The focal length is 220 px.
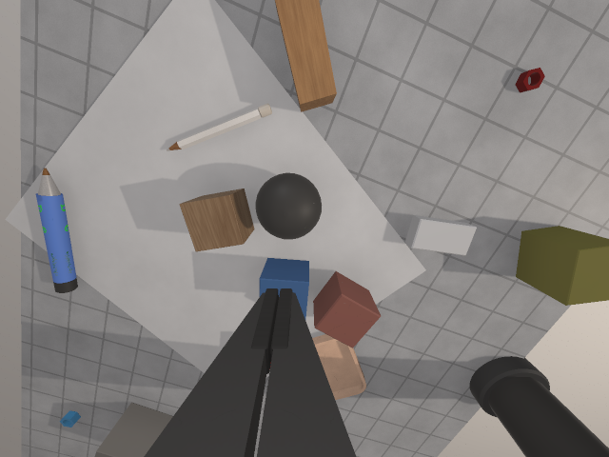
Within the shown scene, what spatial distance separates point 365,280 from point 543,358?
1.523 meters

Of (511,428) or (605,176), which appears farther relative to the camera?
(511,428)

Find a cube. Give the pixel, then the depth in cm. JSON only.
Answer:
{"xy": [218, 220], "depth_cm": 19.9}

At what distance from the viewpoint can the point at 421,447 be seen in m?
0.359

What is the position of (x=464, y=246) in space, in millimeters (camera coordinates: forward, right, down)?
(235, 170, 19)

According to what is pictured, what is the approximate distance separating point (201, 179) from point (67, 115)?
13.9cm

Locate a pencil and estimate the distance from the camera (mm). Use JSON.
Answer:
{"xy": [222, 128], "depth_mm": 211}

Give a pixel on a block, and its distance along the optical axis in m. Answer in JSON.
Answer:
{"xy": [307, 51], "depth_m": 0.172}

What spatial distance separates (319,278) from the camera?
10.54 inches

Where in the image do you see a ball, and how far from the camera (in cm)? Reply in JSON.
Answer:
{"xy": [288, 206], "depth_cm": 17.9}

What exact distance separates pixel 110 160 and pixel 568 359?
1.901 metres

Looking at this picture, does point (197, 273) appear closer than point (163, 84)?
No

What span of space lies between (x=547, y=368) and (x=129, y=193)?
1842 millimetres

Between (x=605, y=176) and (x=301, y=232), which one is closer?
(x=301, y=232)

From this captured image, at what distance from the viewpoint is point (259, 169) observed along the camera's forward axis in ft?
0.756

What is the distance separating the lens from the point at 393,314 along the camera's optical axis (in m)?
0.284

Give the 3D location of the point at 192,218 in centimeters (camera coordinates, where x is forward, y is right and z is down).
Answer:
(19.9, -10.0, -0.9)

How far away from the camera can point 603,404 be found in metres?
1.201

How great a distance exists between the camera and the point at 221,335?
29.5 centimetres

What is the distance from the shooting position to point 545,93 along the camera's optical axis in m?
0.208

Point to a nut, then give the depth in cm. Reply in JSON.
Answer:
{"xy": [535, 80], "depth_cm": 20.2}

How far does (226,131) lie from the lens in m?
0.215
